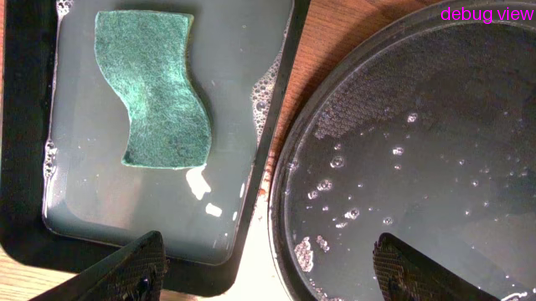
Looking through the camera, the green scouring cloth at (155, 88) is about 19.9 cm away.
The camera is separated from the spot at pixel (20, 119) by 19.8 cm.
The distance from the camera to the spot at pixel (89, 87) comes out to 21.7 cm.
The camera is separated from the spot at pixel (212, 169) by 23.8 cm.
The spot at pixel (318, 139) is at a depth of 23.9 cm.
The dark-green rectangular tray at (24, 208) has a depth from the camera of 22.1 cm.
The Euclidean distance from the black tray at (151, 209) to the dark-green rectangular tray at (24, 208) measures 9.7 cm.
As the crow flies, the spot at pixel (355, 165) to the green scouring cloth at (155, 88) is 17.9 cm.
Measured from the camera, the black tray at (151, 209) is 24.4 cm away.
